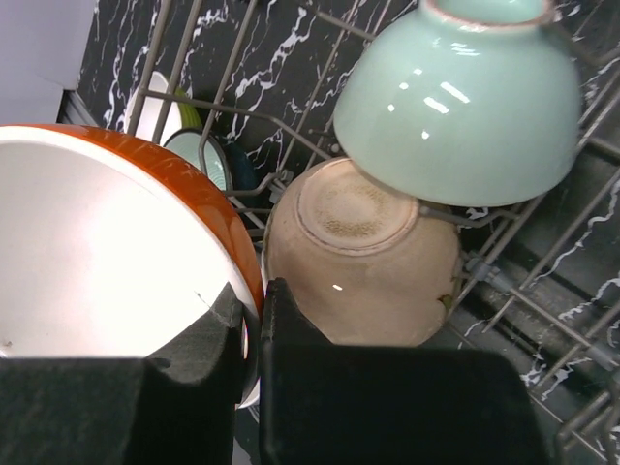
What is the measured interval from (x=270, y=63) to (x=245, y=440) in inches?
15.61

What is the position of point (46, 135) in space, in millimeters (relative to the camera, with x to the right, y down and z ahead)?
(-64, -24, 98)

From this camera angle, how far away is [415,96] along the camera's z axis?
0.598 ft

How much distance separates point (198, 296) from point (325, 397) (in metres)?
0.136

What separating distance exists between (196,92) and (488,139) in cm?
37.6

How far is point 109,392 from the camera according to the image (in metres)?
0.031

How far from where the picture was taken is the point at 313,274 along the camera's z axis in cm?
20.0

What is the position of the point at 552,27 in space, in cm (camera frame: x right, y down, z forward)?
(9.5, -8.1, 17.2)

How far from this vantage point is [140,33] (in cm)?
53.2

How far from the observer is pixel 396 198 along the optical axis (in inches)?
8.16

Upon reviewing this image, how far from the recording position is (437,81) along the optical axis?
17.7 centimetres

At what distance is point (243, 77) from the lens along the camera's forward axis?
424mm

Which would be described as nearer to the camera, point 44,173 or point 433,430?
point 433,430

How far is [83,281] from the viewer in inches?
6.38

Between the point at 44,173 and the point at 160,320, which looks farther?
the point at 160,320

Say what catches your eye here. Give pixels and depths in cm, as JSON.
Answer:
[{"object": "peach-tan bowl", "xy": [362, 253], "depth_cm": 19.1}, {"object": "upturned mint green bowl", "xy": [458, 97], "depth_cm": 17.5}, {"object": "orange bowl", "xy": [81, 253], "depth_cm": 15.9}]

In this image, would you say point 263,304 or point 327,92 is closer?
point 263,304
